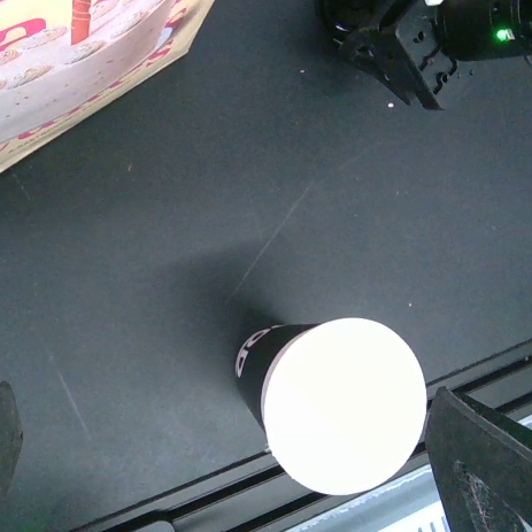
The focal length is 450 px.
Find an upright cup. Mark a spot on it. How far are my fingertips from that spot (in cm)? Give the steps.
Where the fingertips would meet: at (224, 415), depth ≈ 9.6 cm
Upright cup: at (345, 405), depth ≈ 22.3 cm
Ahead = object depth − fingertip depth = 22.3 − 9.6 = 12.7 cm
Right of the fingertips ≈ 6.1 cm
Down from the fingertips ≈ 3.9 cm
Distance = √(ahead² + right² + down²) = √(12.7² + 6.1² + 3.9²) = 14.6 cm
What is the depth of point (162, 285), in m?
0.316
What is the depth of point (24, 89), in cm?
17.4
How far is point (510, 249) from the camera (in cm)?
38.4
